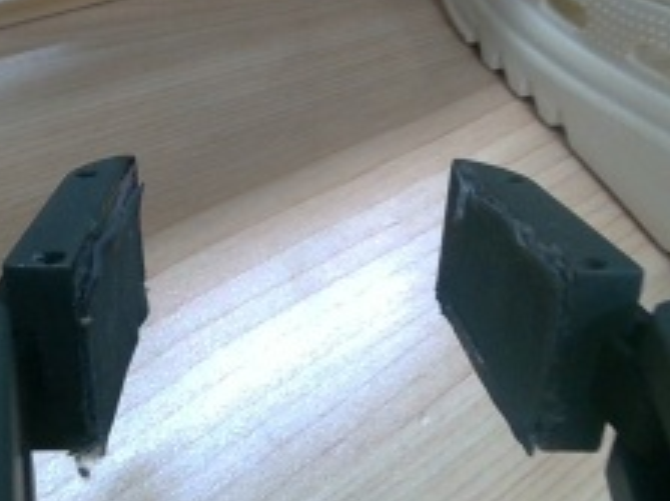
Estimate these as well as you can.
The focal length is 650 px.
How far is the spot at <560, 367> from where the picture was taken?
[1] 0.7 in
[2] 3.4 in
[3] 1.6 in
2
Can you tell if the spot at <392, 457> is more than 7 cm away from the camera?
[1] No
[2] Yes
2
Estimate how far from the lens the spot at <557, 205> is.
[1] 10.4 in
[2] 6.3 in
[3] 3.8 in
3
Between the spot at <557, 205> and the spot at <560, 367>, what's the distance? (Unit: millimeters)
24 mm
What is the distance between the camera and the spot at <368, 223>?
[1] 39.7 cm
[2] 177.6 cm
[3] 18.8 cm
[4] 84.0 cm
3
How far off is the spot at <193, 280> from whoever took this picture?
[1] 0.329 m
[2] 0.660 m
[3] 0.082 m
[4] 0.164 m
4
